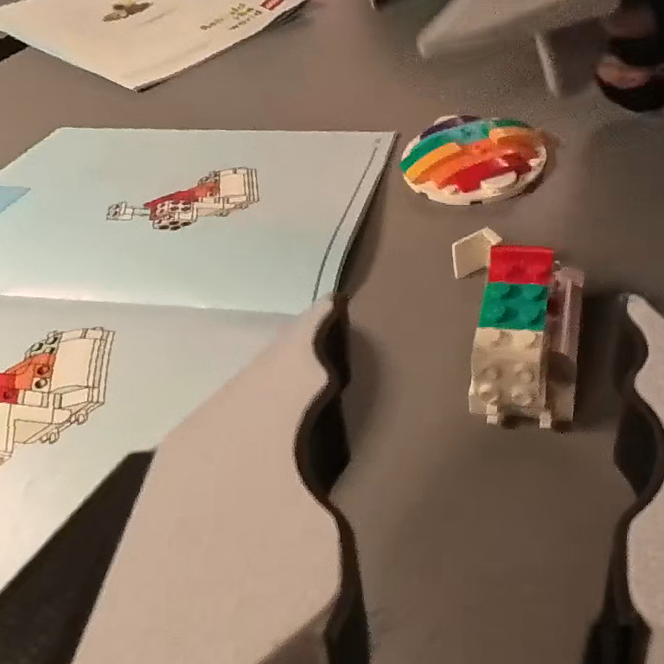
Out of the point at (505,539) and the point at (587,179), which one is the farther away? The point at (587,179)
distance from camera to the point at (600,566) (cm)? 16.7 centimetres
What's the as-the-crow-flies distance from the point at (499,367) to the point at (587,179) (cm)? 16.3 centimetres
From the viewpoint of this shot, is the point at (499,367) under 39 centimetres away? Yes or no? Yes
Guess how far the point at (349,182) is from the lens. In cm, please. 31.3 centimetres
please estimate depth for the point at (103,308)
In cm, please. 26.0 centimetres
